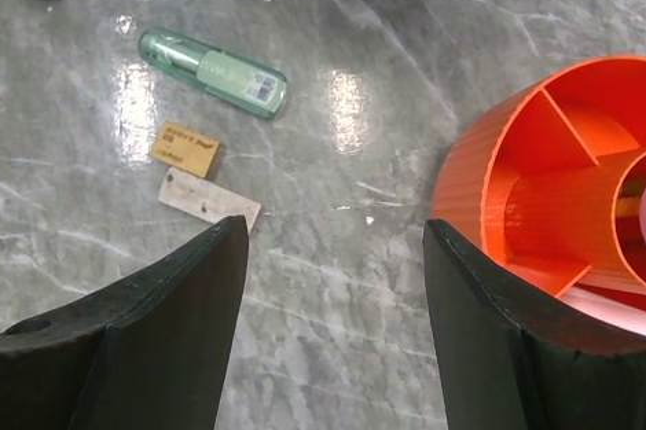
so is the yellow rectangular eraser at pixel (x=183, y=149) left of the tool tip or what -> yes
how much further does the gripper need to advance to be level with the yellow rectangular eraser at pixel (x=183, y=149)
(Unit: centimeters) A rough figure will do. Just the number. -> 11
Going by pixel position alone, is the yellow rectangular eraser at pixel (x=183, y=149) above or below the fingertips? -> above
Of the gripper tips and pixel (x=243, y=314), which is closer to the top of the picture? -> the gripper tips
